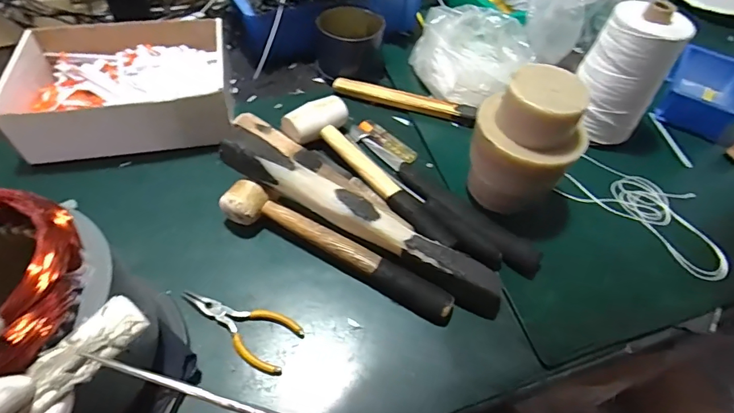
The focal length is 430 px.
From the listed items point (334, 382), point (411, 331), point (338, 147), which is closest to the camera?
point (334, 382)

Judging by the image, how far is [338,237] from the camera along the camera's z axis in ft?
1.485

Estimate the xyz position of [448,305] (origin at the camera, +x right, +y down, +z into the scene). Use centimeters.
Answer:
(7.9, 9.5, 41.7)

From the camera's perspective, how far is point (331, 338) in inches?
16.30

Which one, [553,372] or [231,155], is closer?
[553,372]

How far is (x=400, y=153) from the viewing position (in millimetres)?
562

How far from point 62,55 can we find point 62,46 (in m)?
0.023

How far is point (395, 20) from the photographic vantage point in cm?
73.4

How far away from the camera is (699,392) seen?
29.52 inches

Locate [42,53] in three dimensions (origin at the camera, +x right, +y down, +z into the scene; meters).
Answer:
(-0.432, -0.204, 0.578)

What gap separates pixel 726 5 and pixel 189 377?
112.6 cm

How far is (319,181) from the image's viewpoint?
1.487 ft

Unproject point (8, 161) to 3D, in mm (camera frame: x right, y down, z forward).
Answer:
(-434, -55, 525)

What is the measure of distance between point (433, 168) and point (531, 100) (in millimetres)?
160

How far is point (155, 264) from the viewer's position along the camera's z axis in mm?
452

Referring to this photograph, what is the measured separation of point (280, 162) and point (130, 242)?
7.48 inches

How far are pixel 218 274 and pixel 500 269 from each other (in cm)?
29.9

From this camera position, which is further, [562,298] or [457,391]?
[562,298]

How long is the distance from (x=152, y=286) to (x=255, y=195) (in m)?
0.133

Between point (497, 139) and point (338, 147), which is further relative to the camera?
point (338, 147)

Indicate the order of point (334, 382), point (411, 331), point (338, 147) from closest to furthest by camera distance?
point (334, 382) < point (411, 331) < point (338, 147)

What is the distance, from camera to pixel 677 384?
31.27 inches

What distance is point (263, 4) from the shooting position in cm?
60.8
